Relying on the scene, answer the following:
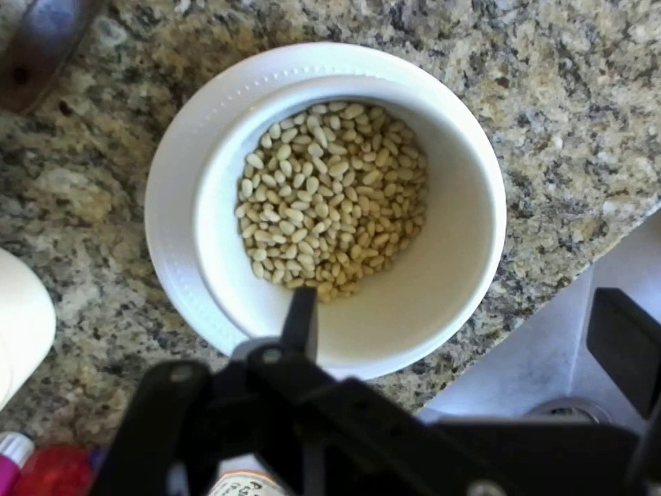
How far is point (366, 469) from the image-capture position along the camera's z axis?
81mm

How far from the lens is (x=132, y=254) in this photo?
0.29 m

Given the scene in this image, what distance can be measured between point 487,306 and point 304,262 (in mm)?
122

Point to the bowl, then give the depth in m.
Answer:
(460, 200), 0.235 m

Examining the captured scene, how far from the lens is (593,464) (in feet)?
0.27

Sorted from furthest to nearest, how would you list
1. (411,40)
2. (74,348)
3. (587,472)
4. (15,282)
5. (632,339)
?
1. (74,348)
2. (15,282)
3. (411,40)
4. (632,339)
5. (587,472)

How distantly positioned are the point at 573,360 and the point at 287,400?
50.3cm

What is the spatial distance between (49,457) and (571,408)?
19.39 inches

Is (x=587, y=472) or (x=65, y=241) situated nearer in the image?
(x=587, y=472)

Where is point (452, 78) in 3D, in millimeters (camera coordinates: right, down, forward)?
(61, -85, 251)

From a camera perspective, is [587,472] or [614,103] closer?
[587,472]

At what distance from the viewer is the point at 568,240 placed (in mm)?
283

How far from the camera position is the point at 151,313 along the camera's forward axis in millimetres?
305

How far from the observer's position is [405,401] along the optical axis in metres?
0.33

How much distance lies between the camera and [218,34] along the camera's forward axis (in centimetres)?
24.4

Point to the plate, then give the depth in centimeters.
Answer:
(177,158), 25.8 centimeters

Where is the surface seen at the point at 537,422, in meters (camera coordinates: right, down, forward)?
(0.040, 0.033, 0.095)

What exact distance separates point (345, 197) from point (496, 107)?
0.303 feet

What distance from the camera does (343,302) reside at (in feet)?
0.87
